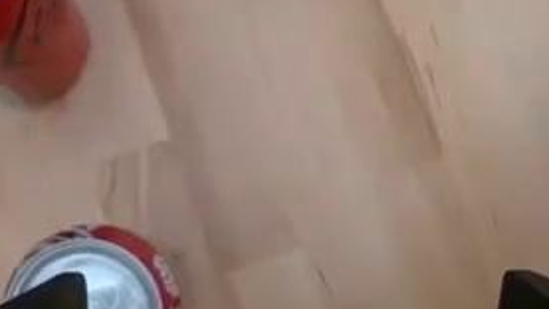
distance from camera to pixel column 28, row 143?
I'd say 34 cm.
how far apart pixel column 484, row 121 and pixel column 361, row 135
Best guess: 7 cm.
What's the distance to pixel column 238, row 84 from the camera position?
The camera is 36 cm from pixel column 238, row 84.
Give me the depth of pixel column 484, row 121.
Somewhere near 37 cm.
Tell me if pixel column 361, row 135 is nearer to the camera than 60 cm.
yes
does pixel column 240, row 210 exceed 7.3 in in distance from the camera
yes
